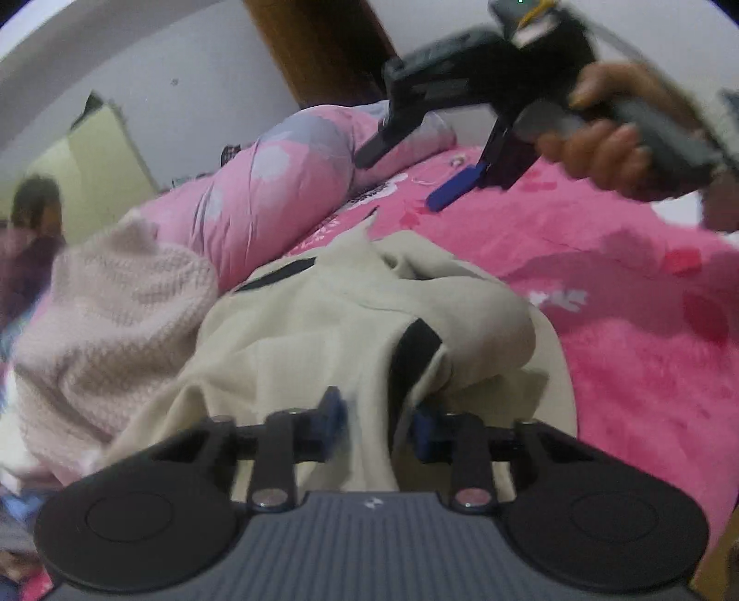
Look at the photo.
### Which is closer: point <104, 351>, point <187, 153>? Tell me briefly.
Point <104, 351>.

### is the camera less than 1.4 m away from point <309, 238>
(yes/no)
Yes

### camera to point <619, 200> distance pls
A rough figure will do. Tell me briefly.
About 0.32 m from the camera.

